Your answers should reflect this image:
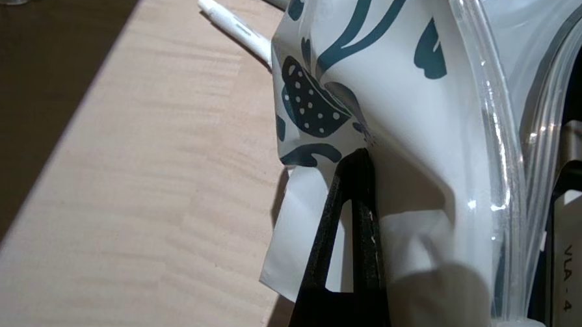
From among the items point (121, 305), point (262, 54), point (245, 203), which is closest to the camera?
point (121, 305)

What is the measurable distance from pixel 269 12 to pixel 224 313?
203 mm

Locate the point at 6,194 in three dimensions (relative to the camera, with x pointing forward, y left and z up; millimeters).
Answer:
(236, 148, -16)

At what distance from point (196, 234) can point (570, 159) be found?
38.9 cm

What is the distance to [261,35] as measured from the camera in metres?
0.287

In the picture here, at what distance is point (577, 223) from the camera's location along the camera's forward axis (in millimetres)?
363

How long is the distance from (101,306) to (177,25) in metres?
0.181

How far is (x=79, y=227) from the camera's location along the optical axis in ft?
0.751

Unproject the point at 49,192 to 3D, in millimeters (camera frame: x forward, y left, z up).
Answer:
(237, 127, -16)

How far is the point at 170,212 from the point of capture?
0.768ft

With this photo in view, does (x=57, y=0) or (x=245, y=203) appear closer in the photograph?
(x=245, y=203)

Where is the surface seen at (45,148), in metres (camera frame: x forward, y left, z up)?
(0.248, 0.135, 0.008)

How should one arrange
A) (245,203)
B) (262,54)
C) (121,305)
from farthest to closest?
(262,54) > (245,203) > (121,305)

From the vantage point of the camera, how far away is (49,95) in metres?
0.264

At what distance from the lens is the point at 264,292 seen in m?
0.217

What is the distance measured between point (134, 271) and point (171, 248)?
0.067 feet

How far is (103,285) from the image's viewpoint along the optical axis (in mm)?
216

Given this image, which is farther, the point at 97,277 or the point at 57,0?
the point at 57,0

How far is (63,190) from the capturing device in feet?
0.779

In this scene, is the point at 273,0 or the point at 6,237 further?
the point at 273,0

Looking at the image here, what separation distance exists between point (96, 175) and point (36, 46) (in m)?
0.101

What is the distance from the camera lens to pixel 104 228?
0.229 metres

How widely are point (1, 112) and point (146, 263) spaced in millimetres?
126
